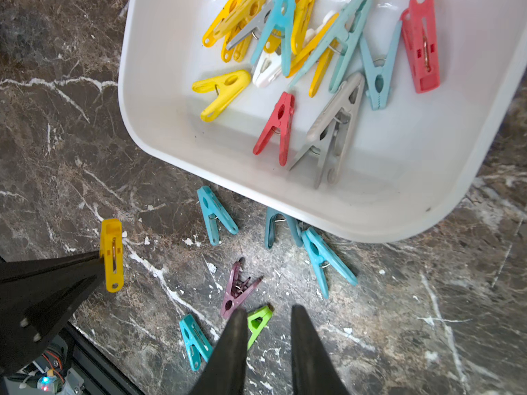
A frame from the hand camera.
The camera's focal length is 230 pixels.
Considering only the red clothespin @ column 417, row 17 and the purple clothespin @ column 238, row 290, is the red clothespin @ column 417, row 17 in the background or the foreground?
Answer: The foreground
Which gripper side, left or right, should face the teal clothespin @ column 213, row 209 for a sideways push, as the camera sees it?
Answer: Left
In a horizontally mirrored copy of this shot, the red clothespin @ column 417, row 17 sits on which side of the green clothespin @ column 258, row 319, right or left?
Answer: Left
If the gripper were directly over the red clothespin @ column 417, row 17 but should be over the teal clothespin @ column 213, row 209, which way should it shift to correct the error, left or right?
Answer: Left
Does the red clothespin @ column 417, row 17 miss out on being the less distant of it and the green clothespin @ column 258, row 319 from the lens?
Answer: No
